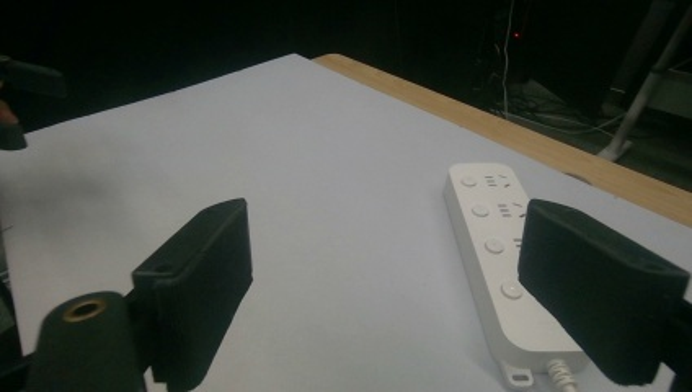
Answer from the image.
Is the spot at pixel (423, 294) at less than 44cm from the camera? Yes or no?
yes
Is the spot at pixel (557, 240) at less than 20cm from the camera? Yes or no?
yes
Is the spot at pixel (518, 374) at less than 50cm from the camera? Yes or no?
yes
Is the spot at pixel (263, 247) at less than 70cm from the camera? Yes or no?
yes
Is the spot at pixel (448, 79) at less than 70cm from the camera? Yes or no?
no
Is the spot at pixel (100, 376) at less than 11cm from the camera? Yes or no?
yes
